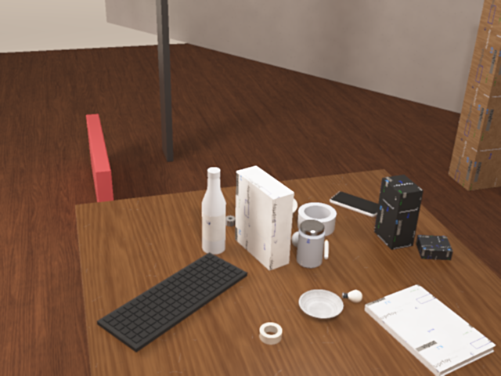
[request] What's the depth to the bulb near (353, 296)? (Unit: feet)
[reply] Approx. 4.7 ft
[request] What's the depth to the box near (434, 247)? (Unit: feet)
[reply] Approx. 5.3 ft
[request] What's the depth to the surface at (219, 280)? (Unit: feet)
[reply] Approx. 4.9 ft
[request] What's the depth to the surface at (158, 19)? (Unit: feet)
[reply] Approx. 10.8 ft
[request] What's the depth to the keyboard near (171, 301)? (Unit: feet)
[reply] Approx. 4.6 ft
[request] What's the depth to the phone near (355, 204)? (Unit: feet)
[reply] Approx. 6.0 ft
